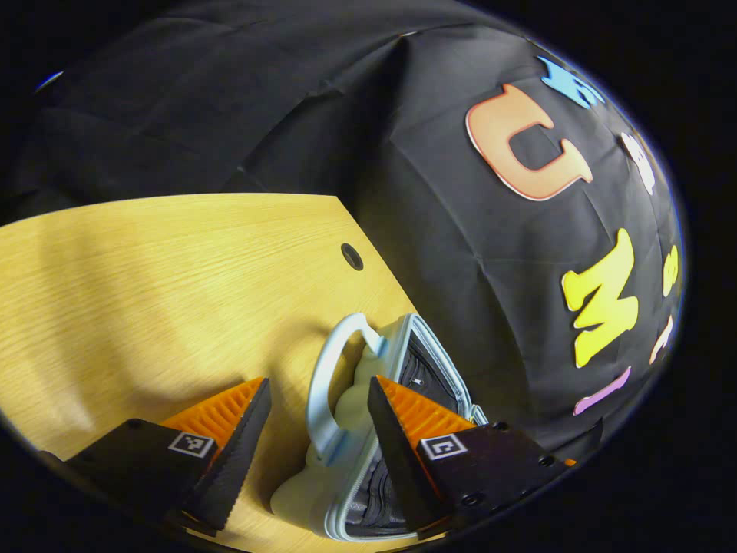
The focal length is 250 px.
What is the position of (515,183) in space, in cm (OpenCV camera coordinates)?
(30.6, -20.9, 39.3)

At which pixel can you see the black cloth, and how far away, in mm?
(268, 114), 349 mm

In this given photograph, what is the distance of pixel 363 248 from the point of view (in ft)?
1.455

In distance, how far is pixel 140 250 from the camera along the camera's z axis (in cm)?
10.5

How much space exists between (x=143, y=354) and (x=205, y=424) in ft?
0.199

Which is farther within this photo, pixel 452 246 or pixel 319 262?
pixel 452 246

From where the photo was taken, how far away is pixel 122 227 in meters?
0.095

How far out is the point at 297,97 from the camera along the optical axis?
34.1 centimetres

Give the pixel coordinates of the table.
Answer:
[130, 292]

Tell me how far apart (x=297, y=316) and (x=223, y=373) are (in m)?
0.093

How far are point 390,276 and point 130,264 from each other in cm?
43.2

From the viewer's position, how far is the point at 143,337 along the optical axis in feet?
0.280

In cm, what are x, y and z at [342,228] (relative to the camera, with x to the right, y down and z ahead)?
(-4.3, -9.5, 41.4)

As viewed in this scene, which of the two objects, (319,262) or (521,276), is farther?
(521,276)

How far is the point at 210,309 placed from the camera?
0.136 metres

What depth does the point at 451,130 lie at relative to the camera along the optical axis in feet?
1.258

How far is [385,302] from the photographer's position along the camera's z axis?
1.282ft

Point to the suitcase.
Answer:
(375, 476)

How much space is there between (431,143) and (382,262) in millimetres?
296
